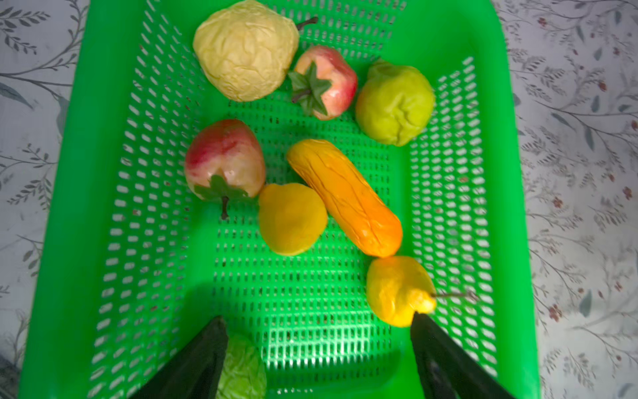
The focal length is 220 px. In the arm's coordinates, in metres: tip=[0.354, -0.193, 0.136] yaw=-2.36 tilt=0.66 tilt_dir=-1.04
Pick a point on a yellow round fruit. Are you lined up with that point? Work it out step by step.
Yellow round fruit: at (293, 215)
Where the gripper would land if lowered straight down: (292, 281)
Error right in the picture ≈ -0.005 m
Error up in the picture ≈ 0.052 m
Picture right, in the arm's axes = (cos(yaw), sin(yaw)) = (cos(-2.36), sin(-2.36)) = (-0.710, -0.704)
Picture up, in the arm's axes = (-sin(yaw), cos(yaw)) = (0.704, -0.710)
Move = error right × picture right + error up × picture up = -0.005 × (-0.710, -0.704) + 0.052 × (0.704, -0.710) = (0.040, -0.033) m
Target = tip + move = (0.354, -0.193) + (0.040, -0.033) = (0.394, -0.226) m
Distance to move = √(0.040² + (-0.033)²) = 0.052 m
Lined up (within 0.02 m)? 0.052 ≥ 0.02, so no
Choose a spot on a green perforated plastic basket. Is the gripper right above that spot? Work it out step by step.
Green perforated plastic basket: at (147, 266)
Where the gripper would land if lowered straight down: (292, 281)
Error right in the picture ≈ -0.098 m
Error up in the picture ≈ 0.019 m
Picture right, in the arm's axes = (cos(yaw), sin(yaw)) = (cos(-2.36), sin(-2.36)) = (-0.710, -0.704)
Picture up, in the arm's axes = (-sin(yaw), cos(yaw)) = (0.704, -0.710)
Move = error right × picture right + error up × picture up = -0.098 × (-0.710, -0.704) + 0.019 × (0.704, -0.710) = (0.083, 0.056) m
Target = tip + move = (0.354, -0.193) + (0.083, 0.056) = (0.437, -0.137) m
Distance to move = √(0.083² + 0.056²) = 0.100 m
Lined up (within 0.02 m)? 0.100 ≥ 0.02, so no
